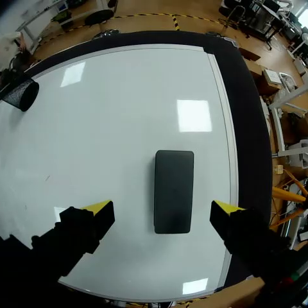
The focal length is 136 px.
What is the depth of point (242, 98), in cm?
21.9
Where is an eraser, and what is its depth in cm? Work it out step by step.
Location: (174, 190)
Endpoints: (154, 191), (193, 192)
Span in pixels = √((193 − 154)² + (192 − 191)²) = 39 px
True span ≈ 4.7 cm
Depth = focal length × true span ÷ span in pixels = 136 × 4.7 ÷ 39 = 16.4 cm
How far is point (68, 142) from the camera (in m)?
0.196
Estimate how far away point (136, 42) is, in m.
0.224
